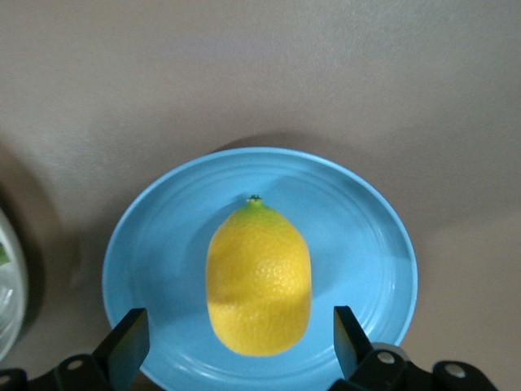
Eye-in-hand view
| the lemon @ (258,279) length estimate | 3.5 in |
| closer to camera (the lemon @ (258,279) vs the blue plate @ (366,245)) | the lemon |
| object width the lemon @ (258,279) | 2.3 in |
